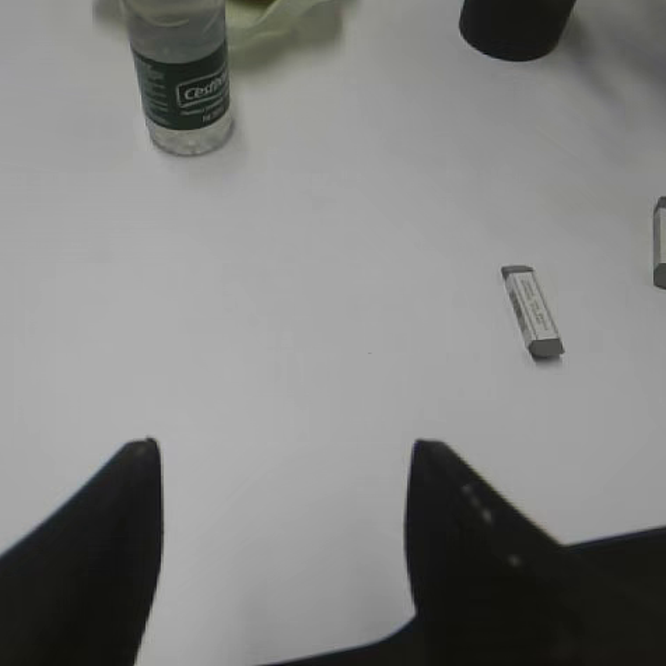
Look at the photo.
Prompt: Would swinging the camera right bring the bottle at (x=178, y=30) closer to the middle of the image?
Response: no

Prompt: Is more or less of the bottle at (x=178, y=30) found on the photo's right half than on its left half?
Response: less

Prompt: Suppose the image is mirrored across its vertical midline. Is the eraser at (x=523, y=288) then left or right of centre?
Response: left

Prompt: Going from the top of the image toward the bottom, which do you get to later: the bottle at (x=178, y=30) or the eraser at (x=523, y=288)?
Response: the eraser

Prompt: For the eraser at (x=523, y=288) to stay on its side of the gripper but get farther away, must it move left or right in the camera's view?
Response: right

